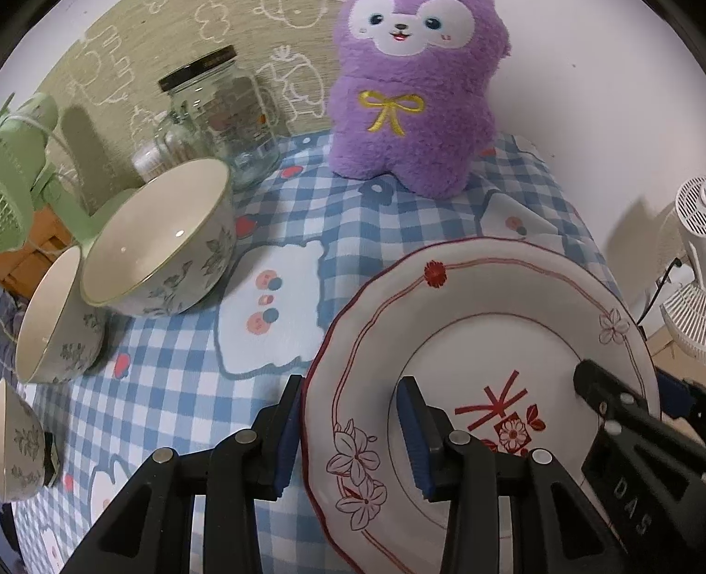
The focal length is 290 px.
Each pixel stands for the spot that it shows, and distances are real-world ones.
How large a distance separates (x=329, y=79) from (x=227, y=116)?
0.118 m

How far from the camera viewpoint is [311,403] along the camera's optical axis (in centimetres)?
10.1

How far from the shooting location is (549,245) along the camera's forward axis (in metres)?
0.160

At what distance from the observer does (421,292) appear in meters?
0.134

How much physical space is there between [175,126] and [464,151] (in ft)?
0.772

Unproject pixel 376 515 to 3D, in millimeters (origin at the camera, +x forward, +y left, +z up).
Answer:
(80, -9, -84)

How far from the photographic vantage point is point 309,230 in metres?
0.207

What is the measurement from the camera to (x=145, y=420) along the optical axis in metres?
0.140

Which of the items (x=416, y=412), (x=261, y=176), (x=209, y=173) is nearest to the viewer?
(x=416, y=412)

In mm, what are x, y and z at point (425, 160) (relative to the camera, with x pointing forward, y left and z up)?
(186, -51, 92)

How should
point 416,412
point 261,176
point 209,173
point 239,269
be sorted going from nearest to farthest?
point 416,412, point 209,173, point 239,269, point 261,176

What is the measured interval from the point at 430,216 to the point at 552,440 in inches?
6.48

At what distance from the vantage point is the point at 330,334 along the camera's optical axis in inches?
4.63

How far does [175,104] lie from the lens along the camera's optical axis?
0.170 metres

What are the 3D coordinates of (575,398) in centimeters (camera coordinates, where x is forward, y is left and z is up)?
(10.8, -11.8, -5.6)

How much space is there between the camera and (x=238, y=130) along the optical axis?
0.208 m

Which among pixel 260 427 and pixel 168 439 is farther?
pixel 168 439

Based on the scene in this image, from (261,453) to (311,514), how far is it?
0.071m

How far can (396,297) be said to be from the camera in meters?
0.130

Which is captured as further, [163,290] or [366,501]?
[163,290]

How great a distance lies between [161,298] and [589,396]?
0.745 feet

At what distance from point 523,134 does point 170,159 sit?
383 mm

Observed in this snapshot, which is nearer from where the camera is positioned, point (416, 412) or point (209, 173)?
point (416, 412)
